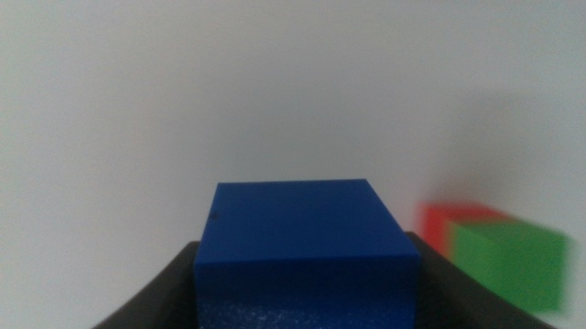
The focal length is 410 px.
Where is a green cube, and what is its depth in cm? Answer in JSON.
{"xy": [509, 252], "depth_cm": 21.9}
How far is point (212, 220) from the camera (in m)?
0.13
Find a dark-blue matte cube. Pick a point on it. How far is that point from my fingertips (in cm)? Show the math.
Where the fingertips would meet: pixel (310, 265), depth ≈ 11.9 cm
Dark-blue matte cube: pixel (308, 257), depth ≈ 10.5 cm
Forward = object depth − fingertip depth = 10.5 − 11.9 = -1.4 cm
Right of the fingertips ≈ -0.1 cm
Down from the fingertips ≈ -0.6 cm
Total distance = √(forward² + right² + down²) = √((-1.4)² + (-0.1)² + (-0.6)²) = 1.5 cm
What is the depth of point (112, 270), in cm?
29.6
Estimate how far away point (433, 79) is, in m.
0.31
